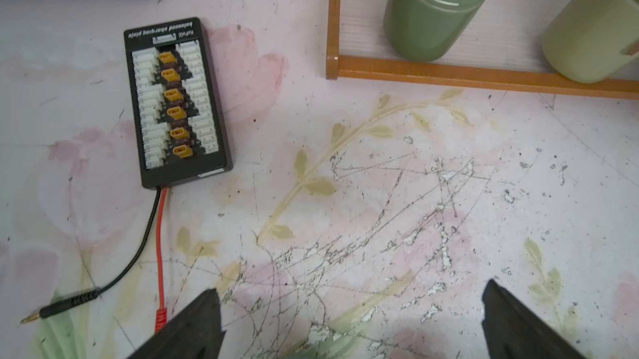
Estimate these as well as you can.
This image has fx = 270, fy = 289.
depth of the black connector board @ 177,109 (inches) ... 9.2
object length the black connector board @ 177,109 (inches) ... 5.6
